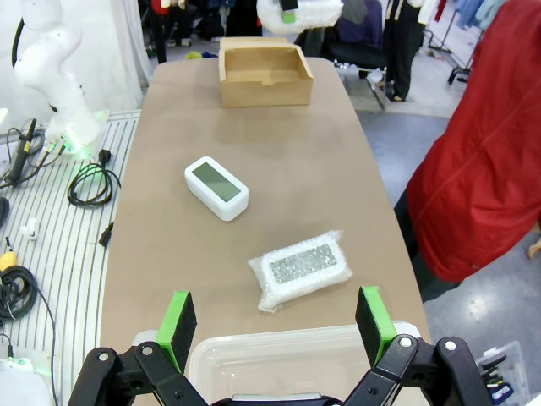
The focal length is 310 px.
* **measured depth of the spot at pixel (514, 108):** 39.8 centimeters
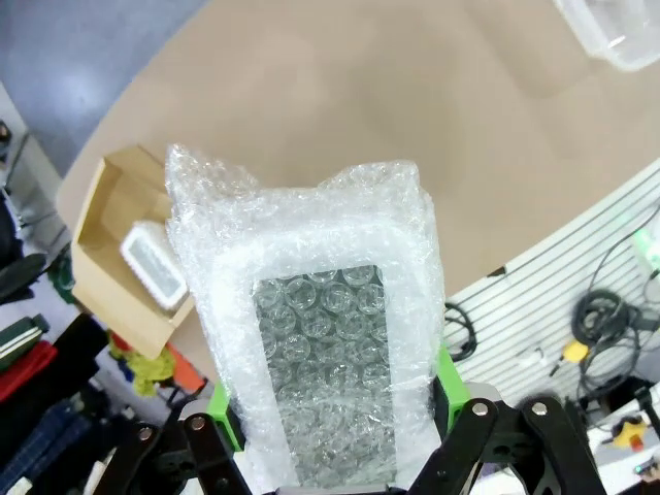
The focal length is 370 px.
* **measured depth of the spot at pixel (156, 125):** 52.3 centimeters
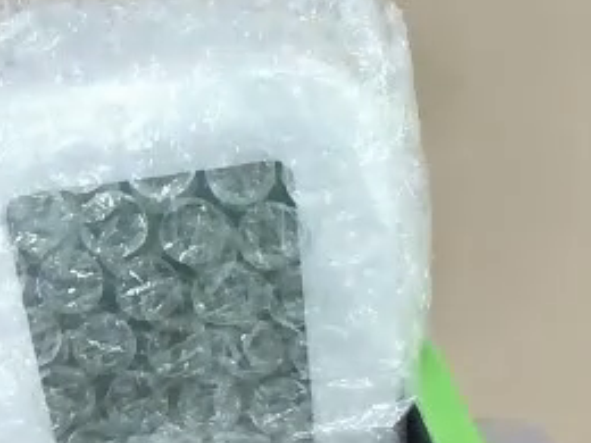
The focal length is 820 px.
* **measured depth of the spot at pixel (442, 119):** 42.4 centimeters
